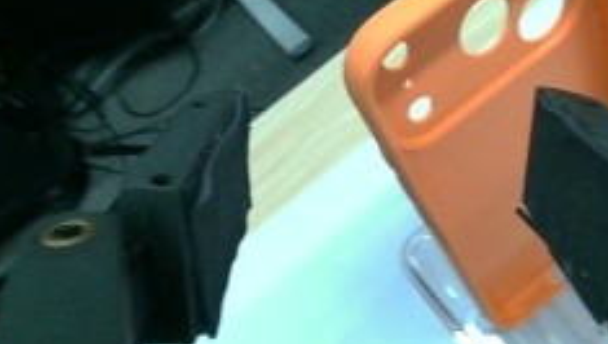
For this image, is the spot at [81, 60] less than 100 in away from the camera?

yes

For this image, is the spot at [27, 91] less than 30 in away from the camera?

no

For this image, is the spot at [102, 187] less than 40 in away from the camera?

no

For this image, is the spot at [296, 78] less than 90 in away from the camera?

yes

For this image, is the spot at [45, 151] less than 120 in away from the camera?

yes

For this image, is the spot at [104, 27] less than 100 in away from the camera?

yes

